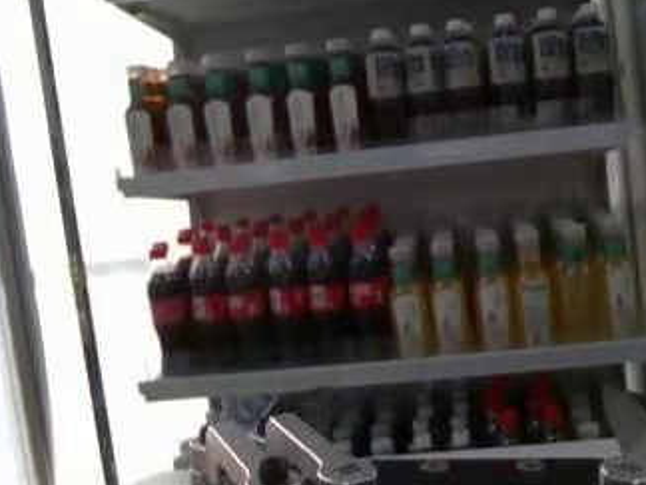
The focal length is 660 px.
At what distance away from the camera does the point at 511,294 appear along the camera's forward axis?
3.579ft

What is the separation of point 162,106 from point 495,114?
0.59 meters

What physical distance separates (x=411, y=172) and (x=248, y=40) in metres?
0.46

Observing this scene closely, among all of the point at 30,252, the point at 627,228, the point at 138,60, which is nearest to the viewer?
the point at 627,228

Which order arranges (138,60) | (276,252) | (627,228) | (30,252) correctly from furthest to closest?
(30,252), (138,60), (276,252), (627,228)

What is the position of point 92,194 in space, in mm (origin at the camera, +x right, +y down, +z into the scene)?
(-611, -130, 1903)

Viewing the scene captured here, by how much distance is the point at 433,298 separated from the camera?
1.11m

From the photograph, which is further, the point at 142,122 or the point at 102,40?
the point at 102,40

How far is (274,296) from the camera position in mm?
1167

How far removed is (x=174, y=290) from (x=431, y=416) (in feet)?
1.73

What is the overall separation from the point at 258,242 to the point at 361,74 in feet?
1.15

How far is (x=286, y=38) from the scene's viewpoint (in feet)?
4.72

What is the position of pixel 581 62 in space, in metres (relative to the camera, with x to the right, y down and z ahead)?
(0.435, -0.303, 1.047)

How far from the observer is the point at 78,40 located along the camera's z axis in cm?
183.9

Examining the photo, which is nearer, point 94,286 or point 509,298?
point 509,298

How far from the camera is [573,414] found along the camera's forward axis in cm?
114.0

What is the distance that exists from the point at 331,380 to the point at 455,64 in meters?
0.58

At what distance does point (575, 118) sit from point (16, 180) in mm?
1563

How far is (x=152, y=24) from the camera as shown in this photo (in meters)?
1.39

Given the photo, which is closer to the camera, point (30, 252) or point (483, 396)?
point (483, 396)

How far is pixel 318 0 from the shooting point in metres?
1.31

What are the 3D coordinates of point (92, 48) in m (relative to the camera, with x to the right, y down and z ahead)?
(-0.592, -0.508, 1.833)

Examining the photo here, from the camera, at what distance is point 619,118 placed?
1031mm
